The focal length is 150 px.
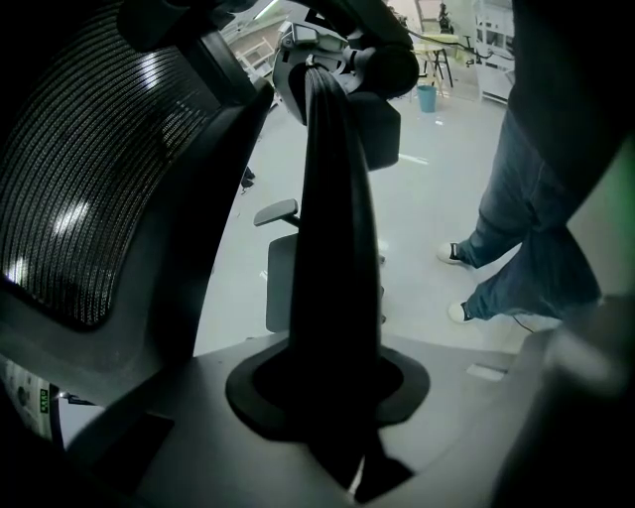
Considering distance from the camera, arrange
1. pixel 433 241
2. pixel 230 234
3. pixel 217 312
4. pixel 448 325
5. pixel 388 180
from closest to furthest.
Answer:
pixel 448 325 < pixel 433 241 < pixel 388 180 < pixel 217 312 < pixel 230 234

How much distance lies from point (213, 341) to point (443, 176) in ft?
10.025

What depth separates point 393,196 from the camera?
1105 mm

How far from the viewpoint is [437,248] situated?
0.848 meters

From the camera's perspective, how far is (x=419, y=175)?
3.456ft

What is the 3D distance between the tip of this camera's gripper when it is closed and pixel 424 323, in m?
0.979

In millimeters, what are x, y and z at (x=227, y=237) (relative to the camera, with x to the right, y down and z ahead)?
(-1325, -245, 1996)

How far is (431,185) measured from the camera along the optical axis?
0.983 metres

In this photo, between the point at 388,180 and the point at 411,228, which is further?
the point at 388,180

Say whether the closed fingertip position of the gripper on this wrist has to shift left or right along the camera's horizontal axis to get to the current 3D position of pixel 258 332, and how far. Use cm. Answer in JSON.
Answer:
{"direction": "left", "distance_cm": 57.0}

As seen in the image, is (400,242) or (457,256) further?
(400,242)

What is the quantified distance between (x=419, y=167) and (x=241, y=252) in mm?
2093

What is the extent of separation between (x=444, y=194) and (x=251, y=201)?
222.6cm

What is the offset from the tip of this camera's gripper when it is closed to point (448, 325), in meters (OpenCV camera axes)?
(0.775, 0.377, 0.569)

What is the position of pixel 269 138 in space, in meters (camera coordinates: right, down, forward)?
(-1.009, -2.399, 2.564)

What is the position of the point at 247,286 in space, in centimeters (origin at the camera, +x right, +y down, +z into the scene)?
(-76.2, 34.4, 151.1)

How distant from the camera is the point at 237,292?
1559 mm

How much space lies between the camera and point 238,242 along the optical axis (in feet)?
5.980

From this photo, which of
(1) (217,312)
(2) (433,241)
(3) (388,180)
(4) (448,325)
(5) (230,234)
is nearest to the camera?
(4) (448,325)

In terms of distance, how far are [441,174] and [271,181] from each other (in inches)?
77.25

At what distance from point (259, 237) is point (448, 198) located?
1.847 meters

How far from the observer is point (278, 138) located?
7.729ft

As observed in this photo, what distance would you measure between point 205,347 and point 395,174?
10.155 ft

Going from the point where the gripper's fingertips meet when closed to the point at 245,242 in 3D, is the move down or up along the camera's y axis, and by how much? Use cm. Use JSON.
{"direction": "up", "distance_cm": 19.9}

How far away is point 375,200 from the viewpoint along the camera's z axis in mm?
1169

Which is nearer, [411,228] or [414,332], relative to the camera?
[414,332]

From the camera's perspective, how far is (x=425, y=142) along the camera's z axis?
110.8 cm
